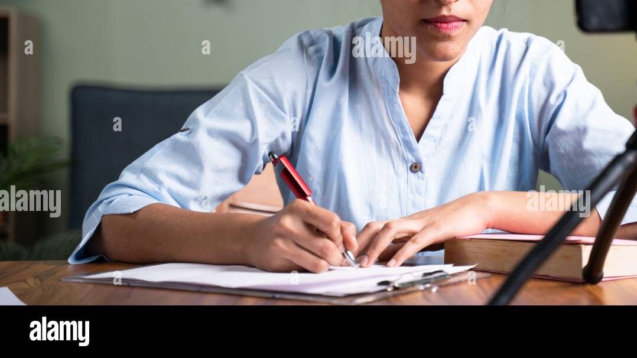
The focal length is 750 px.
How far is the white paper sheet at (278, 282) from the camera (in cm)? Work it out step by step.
Edge pixels: (86, 275), (441, 280)
Real span ≈ 36.6 cm
Span in the image = √((441 - 86)² + (280 - 275)²) = 355 px
Distance from the camera = focal length × real span / span in the image = 750 × 36.6 / 355 = 77.3 cm
